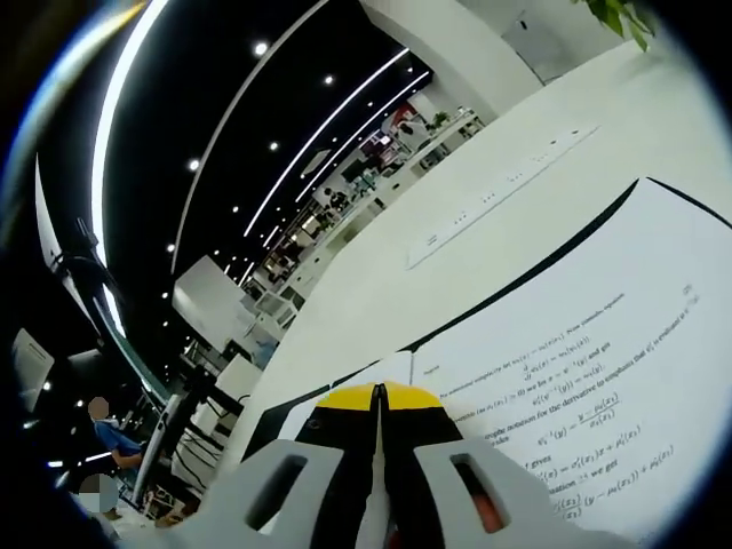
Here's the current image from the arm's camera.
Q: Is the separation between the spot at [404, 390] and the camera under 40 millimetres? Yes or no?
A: no
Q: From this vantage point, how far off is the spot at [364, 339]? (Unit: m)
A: 0.249 metres
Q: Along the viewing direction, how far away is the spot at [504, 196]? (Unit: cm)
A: 22.7 centimetres
